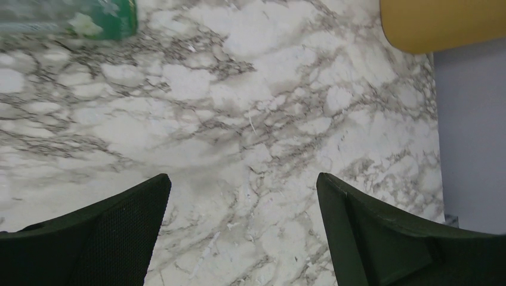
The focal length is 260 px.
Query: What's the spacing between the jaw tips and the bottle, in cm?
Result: 18.2 cm
